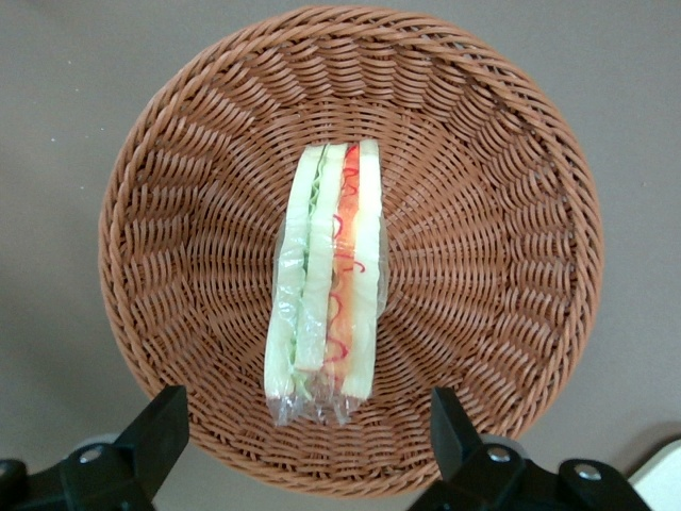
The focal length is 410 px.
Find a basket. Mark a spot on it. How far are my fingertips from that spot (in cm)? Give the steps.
Where the fingertips would meet: pixel (312, 393), depth ~ 16.3 cm
Basket: pixel (491, 202), depth ~ 26.9 cm
Forward = object depth - fingertip depth = 26.9 - 16.3 = 10.6 cm
Right of the fingertips ~ 10.9 cm
Down from the fingertips ~ -9.0 cm
Total distance = sqrt(forward**2 + right**2 + down**2) = sqrt(10.6**2 + 10.9**2 + (-9.0)**2) = 17.7 cm
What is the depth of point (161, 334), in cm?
26.8
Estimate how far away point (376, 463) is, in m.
0.27
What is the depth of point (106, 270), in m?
0.25
